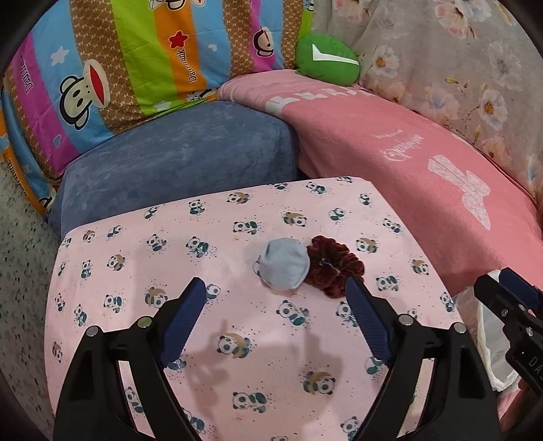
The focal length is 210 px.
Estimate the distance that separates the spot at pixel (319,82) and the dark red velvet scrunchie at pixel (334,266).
Straight line: 87.1cm.
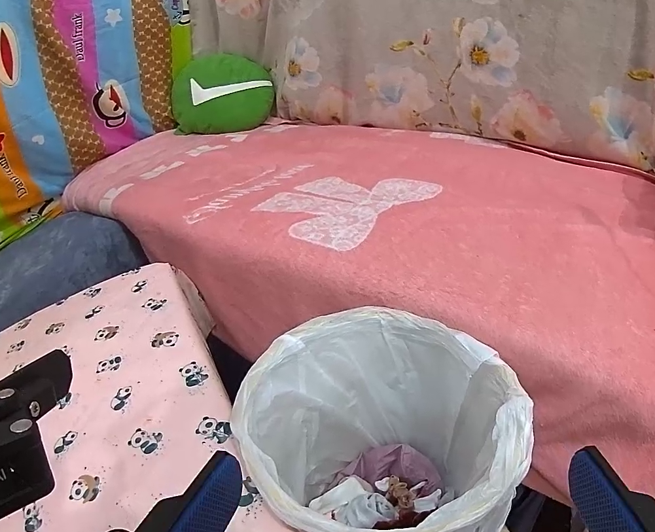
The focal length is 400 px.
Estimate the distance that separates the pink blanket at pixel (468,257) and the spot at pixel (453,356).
Straight line: 13.6cm.
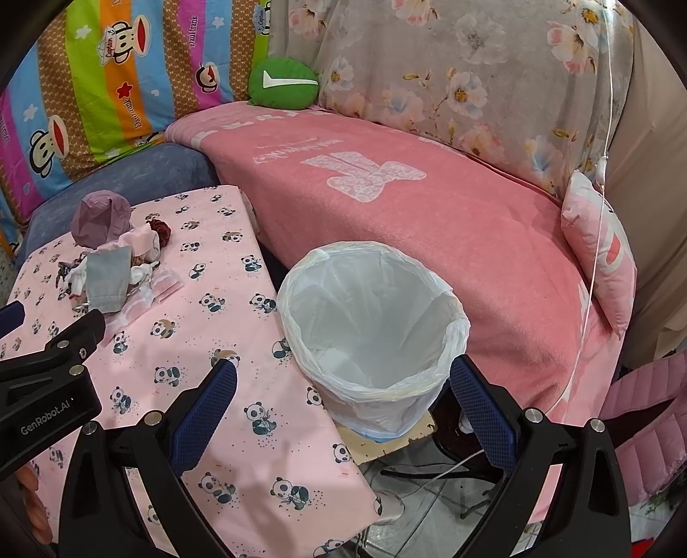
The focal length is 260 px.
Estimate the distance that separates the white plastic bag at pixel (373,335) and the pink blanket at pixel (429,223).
Straight line: 23.9cm.
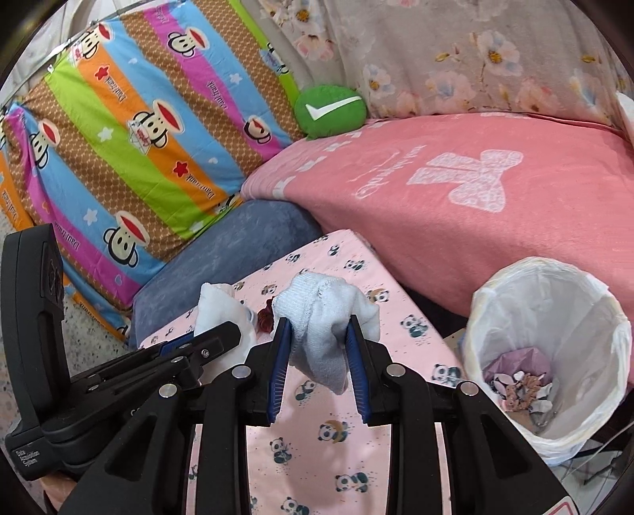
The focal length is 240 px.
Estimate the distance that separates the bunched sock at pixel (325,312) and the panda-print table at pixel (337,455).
Straight line: 20.0cm.
